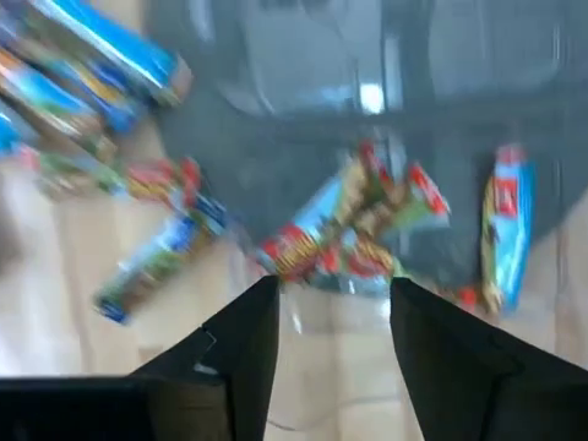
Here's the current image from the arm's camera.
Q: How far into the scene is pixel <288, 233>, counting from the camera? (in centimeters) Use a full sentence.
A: In camera coordinates, pixel <288, 233> has a depth of 27.7 centimeters.
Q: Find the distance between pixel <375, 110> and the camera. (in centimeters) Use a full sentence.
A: From the viewpoint of this photo, pixel <375, 110> is 30.0 centimeters away.
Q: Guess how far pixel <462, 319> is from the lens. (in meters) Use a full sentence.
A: The distance from the camera to pixel <462, 319> is 0.079 meters.
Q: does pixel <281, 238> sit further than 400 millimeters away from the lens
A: no
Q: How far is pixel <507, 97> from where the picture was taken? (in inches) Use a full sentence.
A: Pixel <507, 97> is at a depth of 11.7 inches.
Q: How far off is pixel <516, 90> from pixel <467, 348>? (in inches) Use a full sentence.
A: Pixel <516, 90> lies at a distance from pixel <467, 348> of about 11.6 inches.
